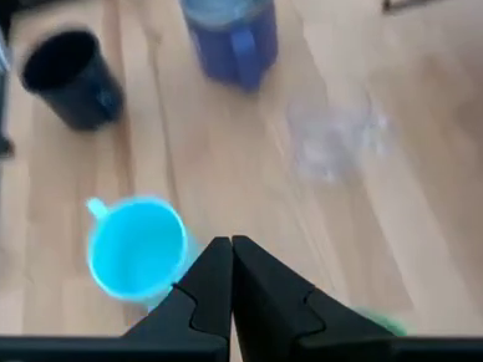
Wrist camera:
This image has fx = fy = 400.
Prompt: What does the dark handled mug seen at column 54, row 67 measure lengthwise? Give it in millimeters. Tell me briefly.
Response: It measures roughly 119mm.

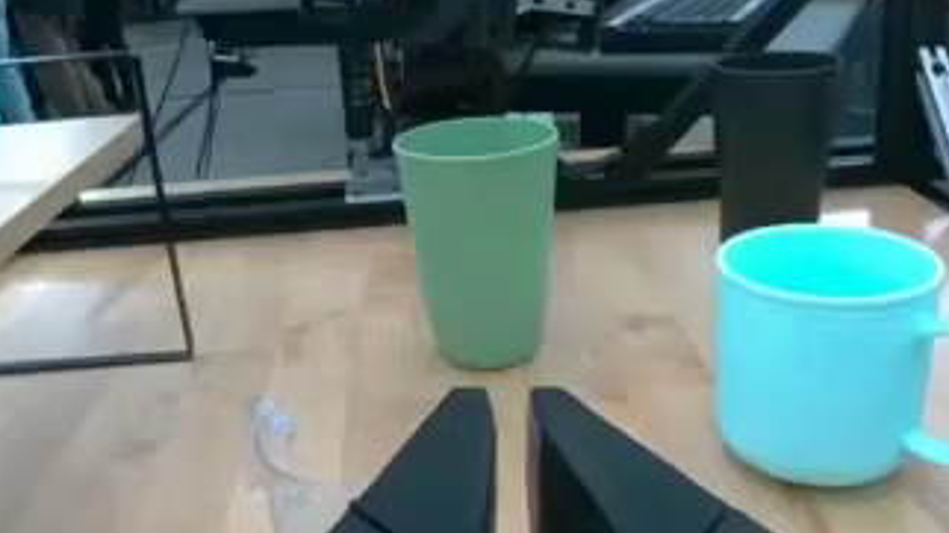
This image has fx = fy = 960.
Prompt: What does the green cup seen at column 478, row 163 measure lengthwise? Give it in millimeters. Tell me briefly.
Response: It measures roughly 137mm.

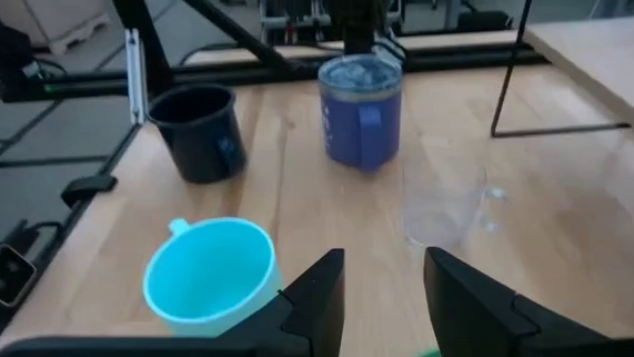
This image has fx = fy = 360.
Prompt: What does the blue-purple mug seen at column 359, row 77 measure lengthwise? Give it in millimeters. Tell me briefly.
Response: It measures roughly 143mm.

